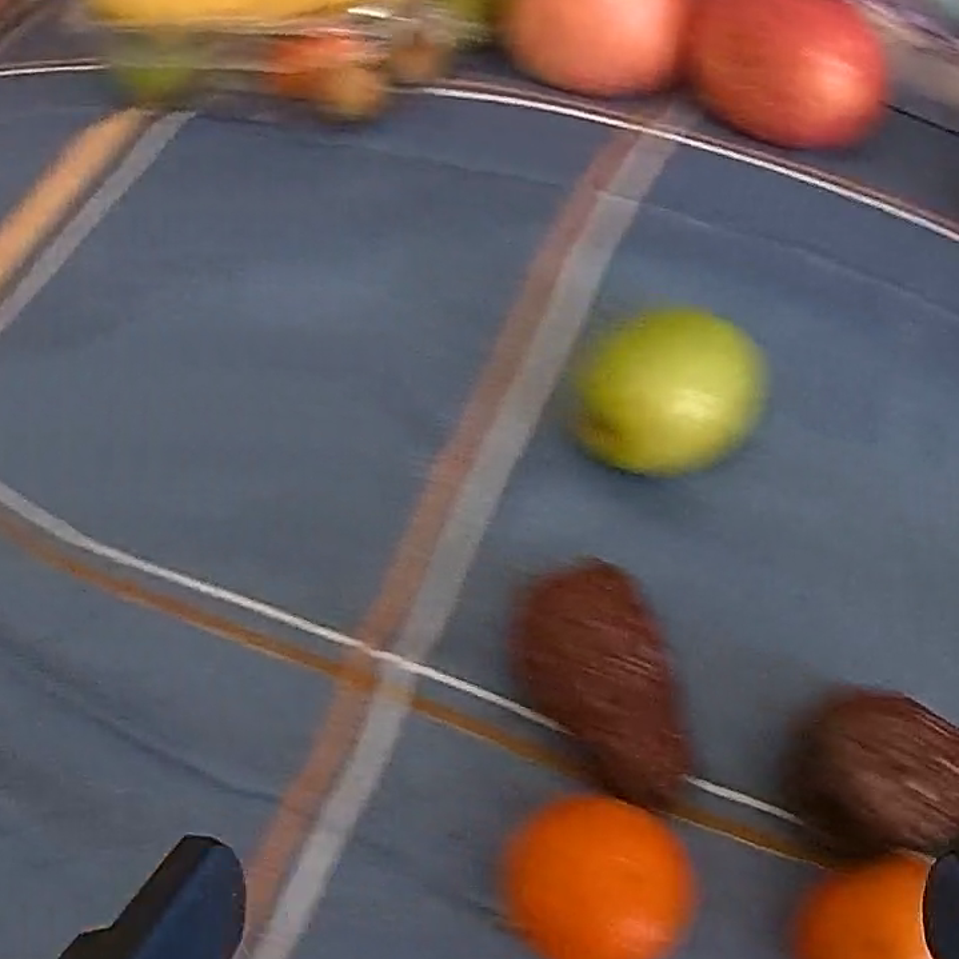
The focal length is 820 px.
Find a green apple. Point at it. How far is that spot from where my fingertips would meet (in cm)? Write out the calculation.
Where the fingertips would meet: pixel (573, 813), depth ≈ 13.1 cm
Green apple: pixel (667, 388), depth ≈ 19.0 cm
Ahead = object depth - fingertip depth = 19.0 - 13.1 = 5.9 cm
Right of the fingertips ≈ 2.2 cm
Down from the fingertips ≈ -8.5 cm
Straight-line distance = √(ahead² + right² + down²) = √(5.9² + 2.2² + (-8.5)²) = 10.6 cm
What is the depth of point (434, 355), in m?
0.23
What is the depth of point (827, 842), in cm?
17.7
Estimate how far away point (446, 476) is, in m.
0.21
